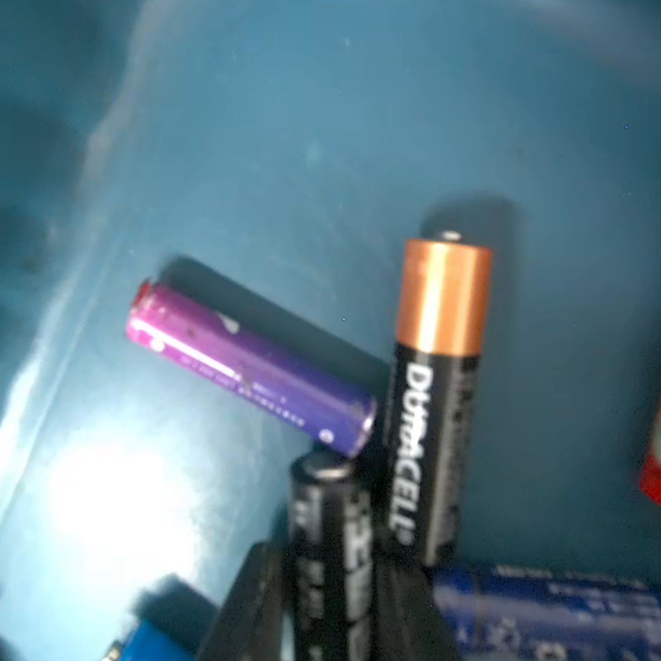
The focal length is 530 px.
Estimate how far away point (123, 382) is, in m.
0.097
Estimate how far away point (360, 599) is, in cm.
8.4
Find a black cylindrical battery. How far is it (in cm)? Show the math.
Pixel: (331, 534)
Edge pixels: (292, 569), (372, 567)
Span in the image = sqrt((372 - 292)^2 + (569 - 567)^2) = 80 px
Real span: about 1.3 cm
Depth = focal length * real span / span in the image = 530 * 1.3 / 80 = 8.6 cm
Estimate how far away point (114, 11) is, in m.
0.085
